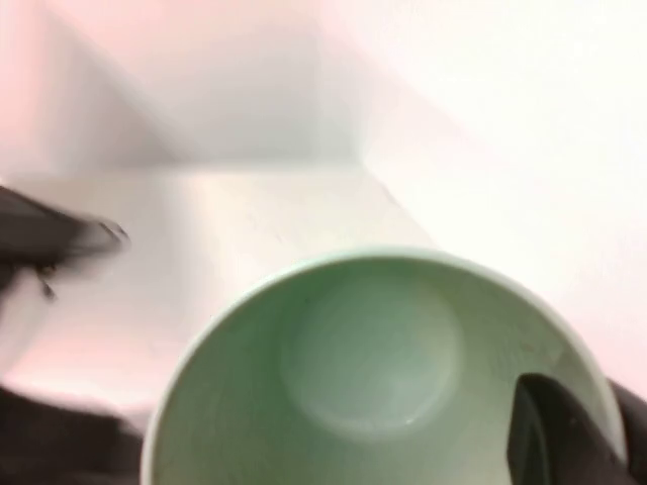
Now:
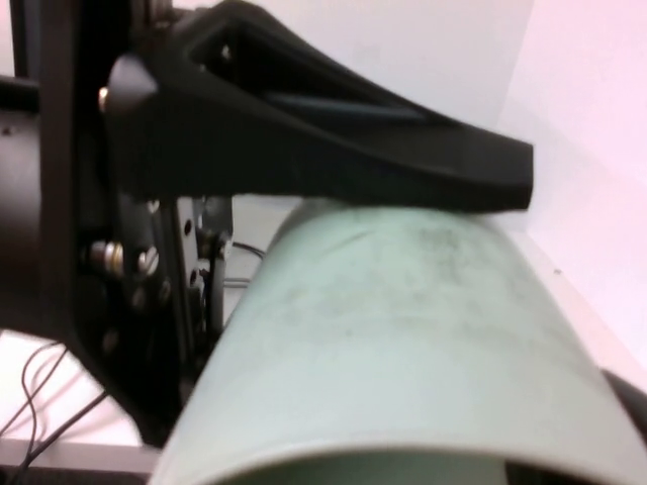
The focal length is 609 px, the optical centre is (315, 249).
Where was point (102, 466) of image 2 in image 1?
out of view
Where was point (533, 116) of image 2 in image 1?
[325, 70]
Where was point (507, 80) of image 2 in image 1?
[300, 37]
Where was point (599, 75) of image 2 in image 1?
[366, 26]
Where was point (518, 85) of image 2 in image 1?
[310, 41]
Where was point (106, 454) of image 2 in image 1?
out of view
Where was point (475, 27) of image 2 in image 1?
out of view
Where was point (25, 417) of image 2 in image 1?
out of view
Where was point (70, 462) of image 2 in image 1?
out of view
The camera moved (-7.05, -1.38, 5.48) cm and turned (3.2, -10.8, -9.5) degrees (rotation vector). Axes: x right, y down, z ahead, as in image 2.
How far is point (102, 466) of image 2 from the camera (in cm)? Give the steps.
In image 1: out of view, so can't triangulate
Depth by eye ≈ 56.0 cm
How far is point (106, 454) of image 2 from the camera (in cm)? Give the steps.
In image 1: out of view, so can't triangulate
Depth by eye ≈ 55.3 cm
